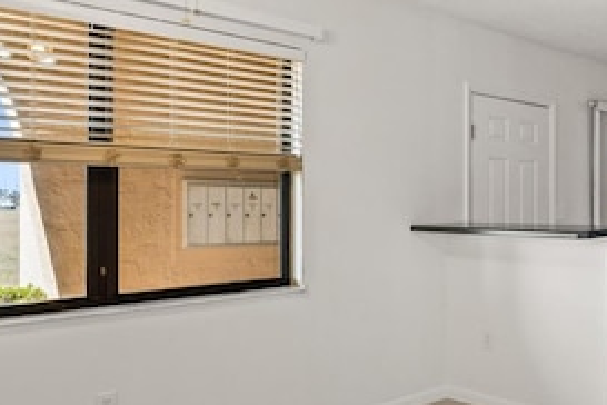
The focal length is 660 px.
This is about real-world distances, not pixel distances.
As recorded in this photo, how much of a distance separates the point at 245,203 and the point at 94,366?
3.32 feet

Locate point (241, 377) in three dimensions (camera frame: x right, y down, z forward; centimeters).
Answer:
(-27, 84, 334)

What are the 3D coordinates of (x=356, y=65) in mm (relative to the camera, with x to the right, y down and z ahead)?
(316, -762, 3730)

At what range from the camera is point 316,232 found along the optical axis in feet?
11.7

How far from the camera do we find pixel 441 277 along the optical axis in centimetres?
410

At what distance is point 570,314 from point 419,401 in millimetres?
1114

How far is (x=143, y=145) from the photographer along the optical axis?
3.13 metres

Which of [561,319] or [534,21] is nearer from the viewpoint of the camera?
[561,319]

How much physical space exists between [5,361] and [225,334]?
89 centimetres

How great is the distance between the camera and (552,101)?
191 inches

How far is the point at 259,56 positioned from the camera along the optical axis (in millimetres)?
3429

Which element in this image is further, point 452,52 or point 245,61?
point 452,52

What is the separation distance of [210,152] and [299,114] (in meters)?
0.52

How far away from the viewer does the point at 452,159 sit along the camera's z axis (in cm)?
418

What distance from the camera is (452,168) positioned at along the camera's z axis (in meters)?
4.18

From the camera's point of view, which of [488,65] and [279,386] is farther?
[488,65]

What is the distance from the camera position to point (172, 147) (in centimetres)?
320

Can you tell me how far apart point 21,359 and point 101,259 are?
19.1 inches

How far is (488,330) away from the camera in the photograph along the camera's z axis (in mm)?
3820

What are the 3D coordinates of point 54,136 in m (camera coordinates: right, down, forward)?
(-0.94, -0.26, 2.92)

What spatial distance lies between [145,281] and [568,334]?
213 centimetres
